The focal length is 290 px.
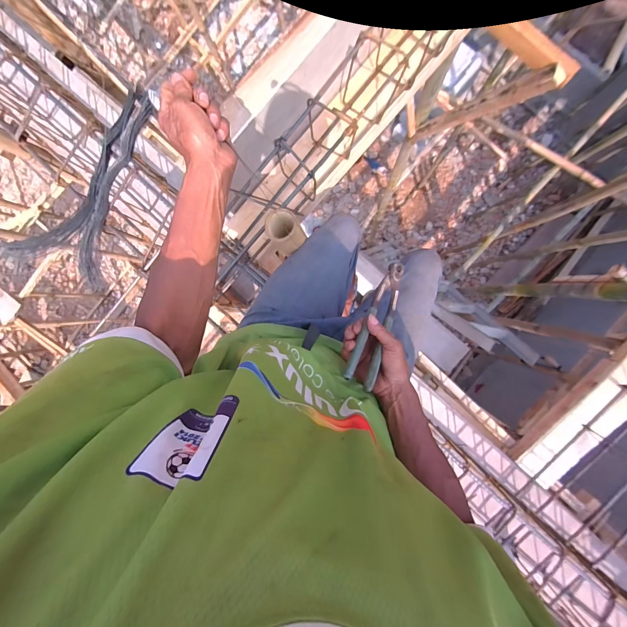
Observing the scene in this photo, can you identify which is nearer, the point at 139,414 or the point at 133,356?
the point at 139,414

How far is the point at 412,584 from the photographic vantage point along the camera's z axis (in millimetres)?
159

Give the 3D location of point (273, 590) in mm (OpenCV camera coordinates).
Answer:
(-18, 127, 135)

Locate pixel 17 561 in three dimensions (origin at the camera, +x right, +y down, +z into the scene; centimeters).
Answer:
(-12.2, 10.2, 12.2)

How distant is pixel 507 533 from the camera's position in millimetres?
1036

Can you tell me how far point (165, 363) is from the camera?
11.75 inches

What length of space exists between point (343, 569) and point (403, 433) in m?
0.30

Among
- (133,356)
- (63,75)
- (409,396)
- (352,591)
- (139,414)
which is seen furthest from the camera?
(63,75)

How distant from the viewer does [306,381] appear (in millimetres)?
395

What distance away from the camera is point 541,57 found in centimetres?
86.2

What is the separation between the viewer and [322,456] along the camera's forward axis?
0.817 ft

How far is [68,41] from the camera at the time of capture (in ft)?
3.74

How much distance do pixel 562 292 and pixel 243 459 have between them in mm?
1657

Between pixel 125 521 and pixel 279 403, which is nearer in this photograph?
pixel 125 521

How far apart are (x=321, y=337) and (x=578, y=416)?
105.7 centimetres

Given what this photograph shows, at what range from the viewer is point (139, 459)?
17.5 cm

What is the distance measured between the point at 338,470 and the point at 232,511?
0.10 metres

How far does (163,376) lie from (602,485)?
5.421ft

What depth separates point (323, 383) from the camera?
0.42m

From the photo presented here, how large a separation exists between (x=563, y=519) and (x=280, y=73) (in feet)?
5.13

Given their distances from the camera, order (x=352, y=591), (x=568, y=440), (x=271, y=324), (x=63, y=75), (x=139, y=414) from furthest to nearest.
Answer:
(x=63, y=75), (x=568, y=440), (x=271, y=324), (x=139, y=414), (x=352, y=591)

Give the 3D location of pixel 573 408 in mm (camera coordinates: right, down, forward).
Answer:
(902, 329, 1024)

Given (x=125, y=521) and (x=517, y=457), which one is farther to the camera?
(x=517, y=457)
